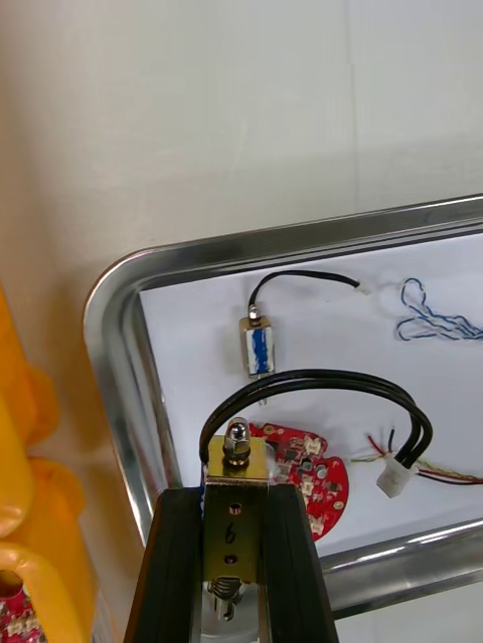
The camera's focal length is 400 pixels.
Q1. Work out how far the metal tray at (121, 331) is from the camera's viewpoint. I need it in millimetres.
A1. 192 mm.

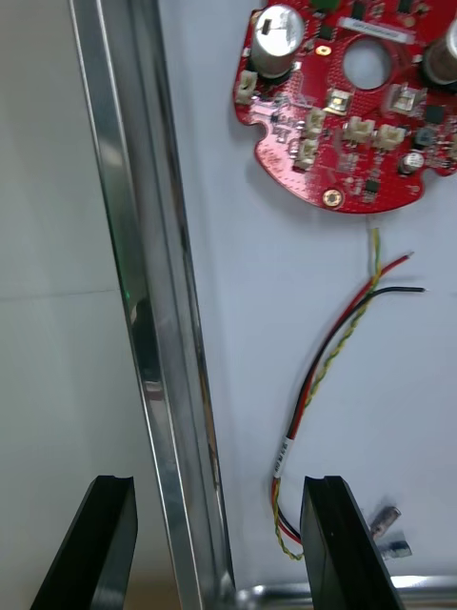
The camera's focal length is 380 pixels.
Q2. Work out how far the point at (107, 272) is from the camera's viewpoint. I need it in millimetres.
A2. 168 mm.

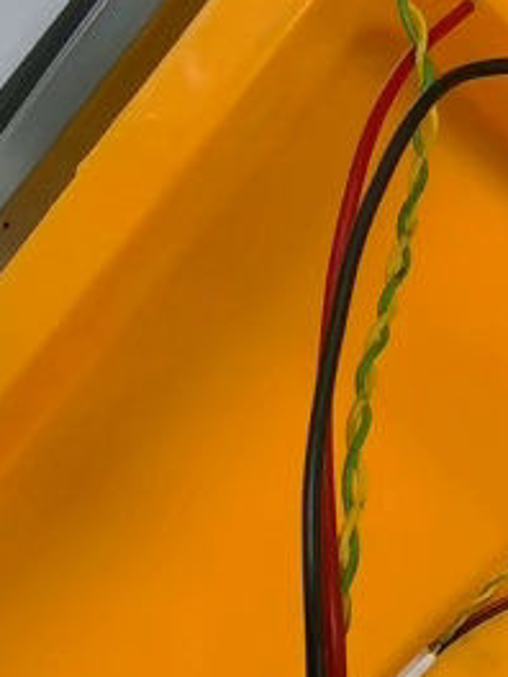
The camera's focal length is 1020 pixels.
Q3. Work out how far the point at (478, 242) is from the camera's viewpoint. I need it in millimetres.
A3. 269 mm.

